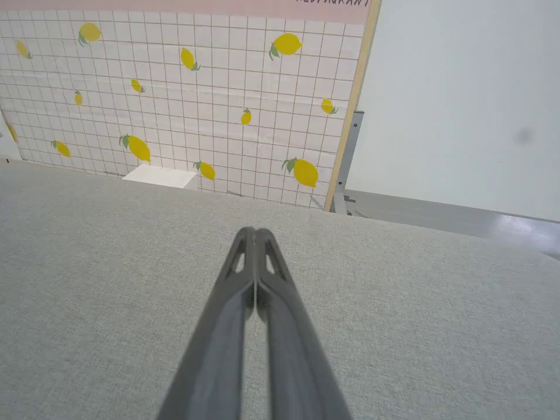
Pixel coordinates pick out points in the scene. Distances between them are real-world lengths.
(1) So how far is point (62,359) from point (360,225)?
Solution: They're about 37.8 cm apart.
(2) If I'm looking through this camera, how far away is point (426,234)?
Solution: Depth: 44.2 cm.
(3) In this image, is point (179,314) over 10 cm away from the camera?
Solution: yep
